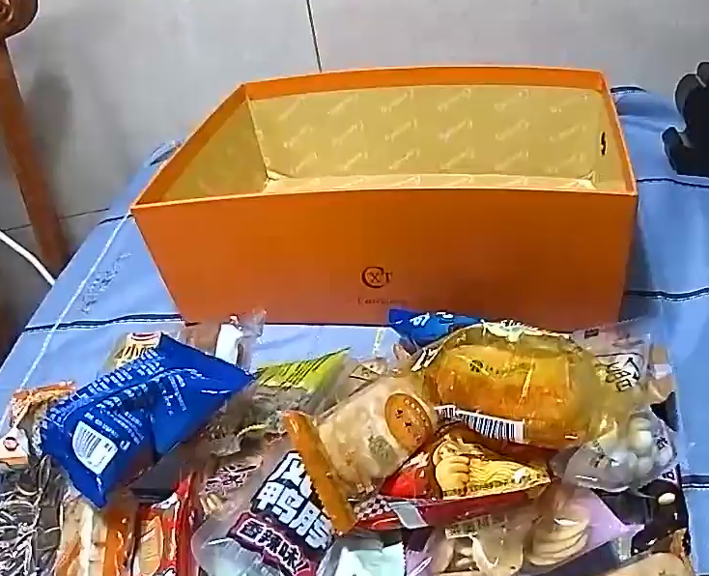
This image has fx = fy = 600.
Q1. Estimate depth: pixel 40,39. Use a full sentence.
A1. Seen from the camera, pixel 40,39 lies at a depth of 66.6 centimetres.

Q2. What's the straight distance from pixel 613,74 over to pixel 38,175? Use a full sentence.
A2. In the real scene, pixel 613,74 and pixel 38,175 are separated by 64.7 centimetres, point to point.

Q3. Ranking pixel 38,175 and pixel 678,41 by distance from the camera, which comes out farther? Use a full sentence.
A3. For pixel 38,175 versus pixel 678,41, the deeper object is pixel 38,175.

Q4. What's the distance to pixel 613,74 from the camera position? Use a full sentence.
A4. Judging by eye, pixel 613,74 is 58.0 centimetres from the camera.

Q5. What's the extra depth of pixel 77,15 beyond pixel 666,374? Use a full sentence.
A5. Pixel 77,15 is more remote from the camera than pixel 666,374 by 32.1 centimetres.

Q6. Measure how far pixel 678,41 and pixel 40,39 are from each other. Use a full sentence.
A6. The distance separating pixel 678,41 and pixel 40,39 is roughly 76.3 centimetres.

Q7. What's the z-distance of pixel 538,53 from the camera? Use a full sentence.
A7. The camera is separated from pixel 538,53 by 58.9 centimetres.

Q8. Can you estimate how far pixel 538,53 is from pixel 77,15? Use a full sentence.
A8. Pixel 77,15 and pixel 538,53 sit about 55.1 centimetres from each other.

